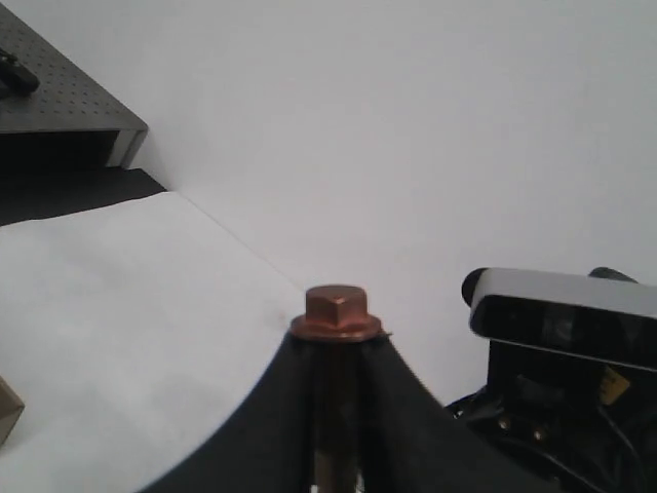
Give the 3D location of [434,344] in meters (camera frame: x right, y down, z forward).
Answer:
(0.149, 0.169, 0.717)

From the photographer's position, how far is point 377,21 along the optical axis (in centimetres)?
64.3

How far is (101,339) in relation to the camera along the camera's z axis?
1.605ft

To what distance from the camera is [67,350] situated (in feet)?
1.501

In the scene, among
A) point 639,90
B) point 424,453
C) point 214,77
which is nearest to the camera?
point 424,453

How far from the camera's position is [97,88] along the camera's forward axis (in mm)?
785

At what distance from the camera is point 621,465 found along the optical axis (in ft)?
0.634

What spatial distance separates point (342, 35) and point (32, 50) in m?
0.470

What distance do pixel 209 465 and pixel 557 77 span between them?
2.077 ft

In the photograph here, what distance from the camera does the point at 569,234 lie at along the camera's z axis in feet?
2.061

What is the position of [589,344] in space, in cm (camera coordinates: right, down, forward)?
(10.9, 5.0, 21.4)

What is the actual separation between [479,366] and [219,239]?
0.412 metres

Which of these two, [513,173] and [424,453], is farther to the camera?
[513,173]

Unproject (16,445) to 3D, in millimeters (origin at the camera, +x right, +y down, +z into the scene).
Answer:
(-227, 160, 371)

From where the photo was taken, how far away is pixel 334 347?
105mm

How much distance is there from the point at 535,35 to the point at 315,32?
0.887 ft

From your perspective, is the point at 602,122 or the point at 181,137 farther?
the point at 181,137

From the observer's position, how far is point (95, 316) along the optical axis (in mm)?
507

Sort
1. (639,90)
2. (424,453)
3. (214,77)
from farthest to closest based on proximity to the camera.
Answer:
(214,77), (639,90), (424,453)

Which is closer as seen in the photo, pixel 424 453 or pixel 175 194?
pixel 424 453

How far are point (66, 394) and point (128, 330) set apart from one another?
0.100 metres

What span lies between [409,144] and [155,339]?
0.388 metres

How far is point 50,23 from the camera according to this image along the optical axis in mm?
800
